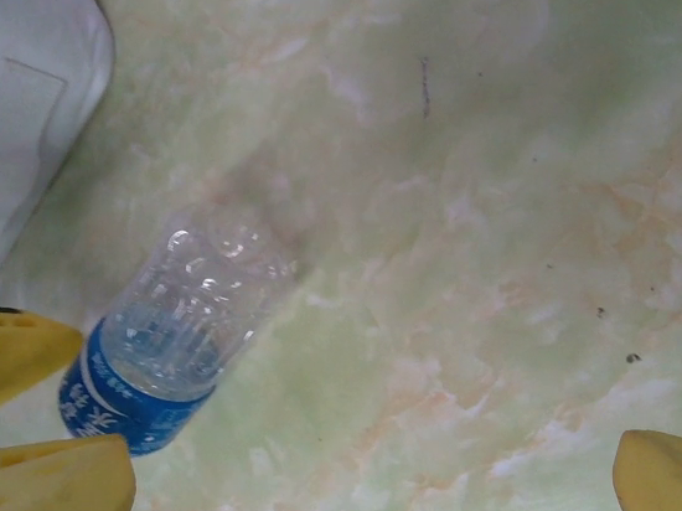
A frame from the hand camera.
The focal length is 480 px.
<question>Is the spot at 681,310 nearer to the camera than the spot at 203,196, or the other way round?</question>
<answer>the spot at 681,310</answer>
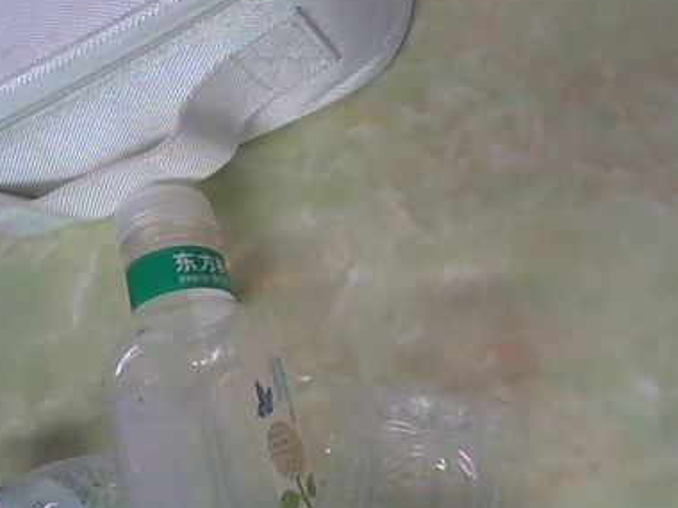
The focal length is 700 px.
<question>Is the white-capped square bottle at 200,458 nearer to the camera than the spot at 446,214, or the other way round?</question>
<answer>the white-capped square bottle at 200,458</answer>
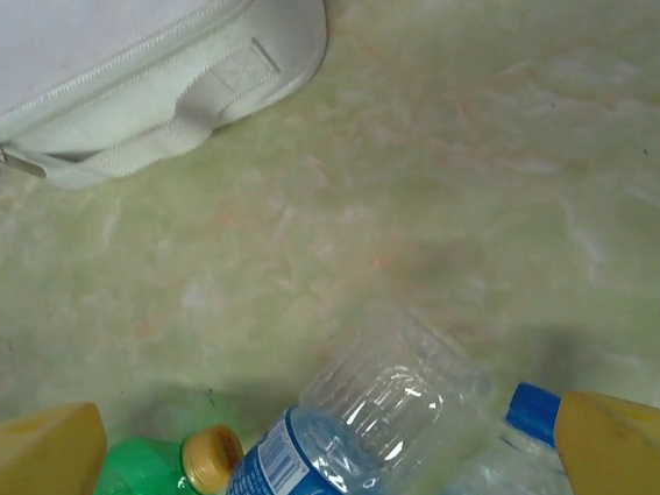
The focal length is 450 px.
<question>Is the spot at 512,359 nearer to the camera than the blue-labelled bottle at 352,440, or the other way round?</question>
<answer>the blue-labelled bottle at 352,440</answer>
